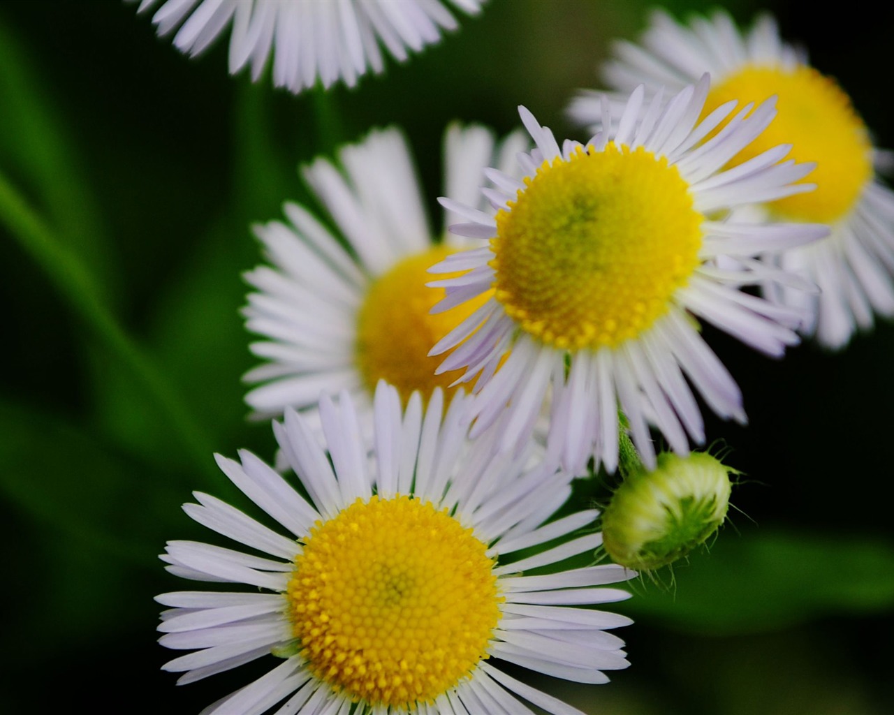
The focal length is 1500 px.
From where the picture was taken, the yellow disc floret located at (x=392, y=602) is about 5.7 cm away.
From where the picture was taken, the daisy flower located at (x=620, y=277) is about 5.5 cm away.
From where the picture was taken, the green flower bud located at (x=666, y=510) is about 5.2 cm away.
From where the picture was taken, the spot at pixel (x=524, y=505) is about 6.0 cm away.
